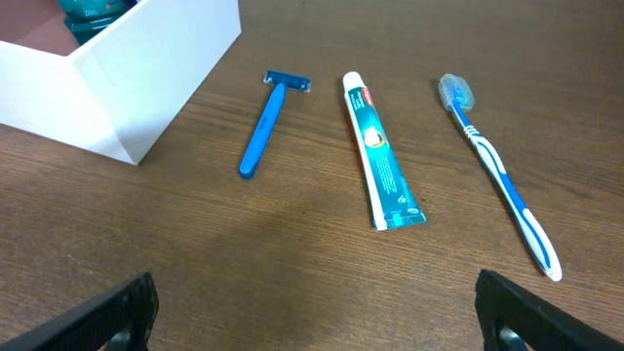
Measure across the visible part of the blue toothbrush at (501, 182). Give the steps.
Physical span ≈ 18.9 cm
Edge pixels: (445, 75), (553, 280)
Apparent span = √((553 − 445)² + (280 − 75)²) = 232 px
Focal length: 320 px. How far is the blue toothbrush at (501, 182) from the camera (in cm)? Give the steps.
Depth = focal length × physical span / apparent span = 320 × 18.9 / 232 = 26.1 cm
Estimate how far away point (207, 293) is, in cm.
18.7
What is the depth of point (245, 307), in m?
0.184
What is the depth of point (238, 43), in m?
0.333
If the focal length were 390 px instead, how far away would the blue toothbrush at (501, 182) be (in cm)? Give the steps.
Depth = focal length × physical span / apparent span = 390 × 18.9 / 232 = 31.8 cm
